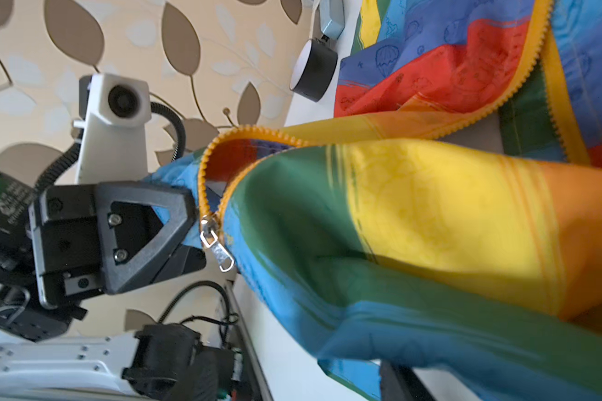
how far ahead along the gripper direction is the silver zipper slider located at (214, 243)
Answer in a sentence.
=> That'd be 6.2 centimeters.
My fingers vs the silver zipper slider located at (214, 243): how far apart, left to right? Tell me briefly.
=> 3.9 centimeters to the left.
